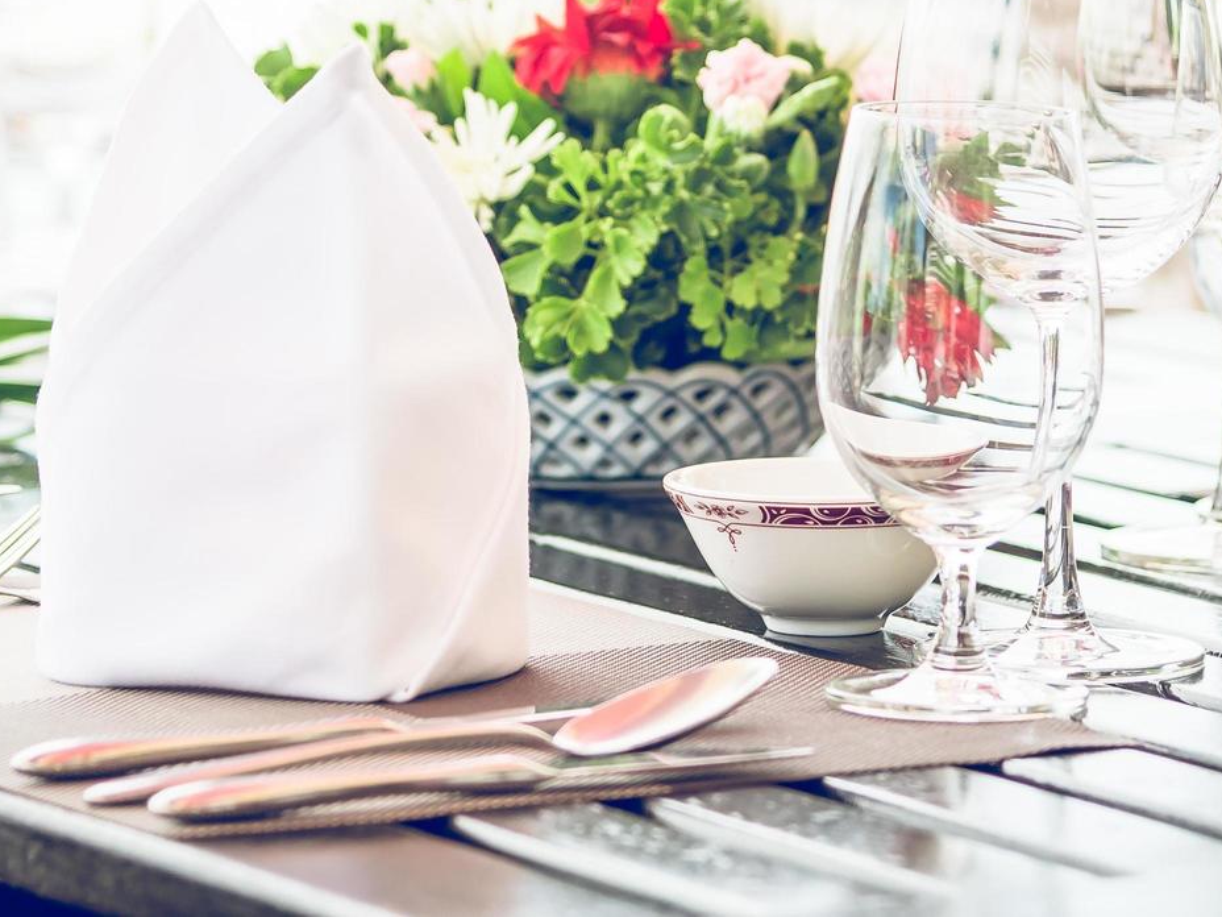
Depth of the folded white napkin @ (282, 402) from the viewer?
106.2 centimetres
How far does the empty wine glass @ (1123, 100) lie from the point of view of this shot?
110.2 centimetres
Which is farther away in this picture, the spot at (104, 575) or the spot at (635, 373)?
the spot at (635, 373)
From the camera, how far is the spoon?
98.9 centimetres
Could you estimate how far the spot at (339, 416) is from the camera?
105.6 centimetres
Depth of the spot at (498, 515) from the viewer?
107.6 centimetres
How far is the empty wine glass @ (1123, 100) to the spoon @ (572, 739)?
24.7 centimetres
